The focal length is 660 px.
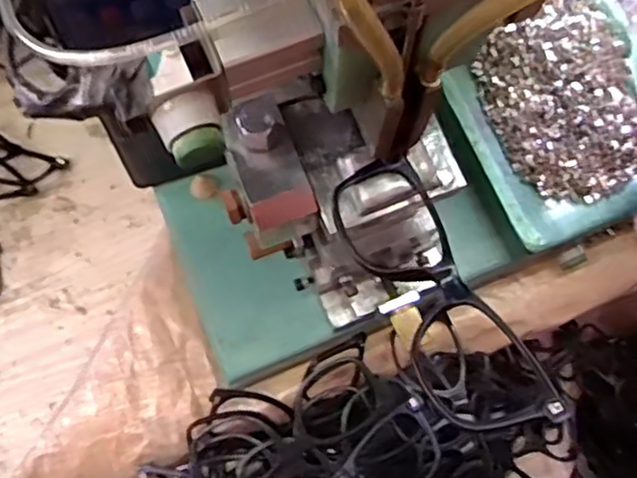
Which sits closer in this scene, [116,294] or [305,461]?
[305,461]

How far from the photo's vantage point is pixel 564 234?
43.6 centimetres

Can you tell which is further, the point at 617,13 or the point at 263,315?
the point at 617,13

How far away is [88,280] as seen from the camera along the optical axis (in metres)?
0.493

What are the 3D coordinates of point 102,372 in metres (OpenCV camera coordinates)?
(-0.147, 0.091, 0.450)

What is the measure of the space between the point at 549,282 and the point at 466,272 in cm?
8.7

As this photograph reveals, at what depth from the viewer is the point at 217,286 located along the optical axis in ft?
1.442

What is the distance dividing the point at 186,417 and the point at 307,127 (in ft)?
0.752

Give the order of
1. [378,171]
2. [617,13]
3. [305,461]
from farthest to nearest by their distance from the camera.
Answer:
[617,13]
[305,461]
[378,171]

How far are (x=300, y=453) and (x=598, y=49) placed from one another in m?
0.343

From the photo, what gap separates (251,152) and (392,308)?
0.149 meters

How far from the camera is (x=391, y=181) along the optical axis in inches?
12.42

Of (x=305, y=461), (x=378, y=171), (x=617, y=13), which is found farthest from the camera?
(x=617, y=13)

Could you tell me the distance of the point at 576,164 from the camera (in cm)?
44.4

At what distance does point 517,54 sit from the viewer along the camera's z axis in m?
0.462

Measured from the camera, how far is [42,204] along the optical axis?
50.8 cm

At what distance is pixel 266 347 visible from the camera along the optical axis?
16.95 inches

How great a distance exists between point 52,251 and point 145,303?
9.3cm

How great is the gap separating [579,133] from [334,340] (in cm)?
21.6

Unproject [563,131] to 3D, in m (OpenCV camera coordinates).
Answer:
(0.167, -0.073, 0.450)

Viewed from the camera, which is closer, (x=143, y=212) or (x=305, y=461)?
(x=305, y=461)

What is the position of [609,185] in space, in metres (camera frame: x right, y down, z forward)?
(0.196, -0.036, 0.446)

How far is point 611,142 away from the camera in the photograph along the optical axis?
448mm
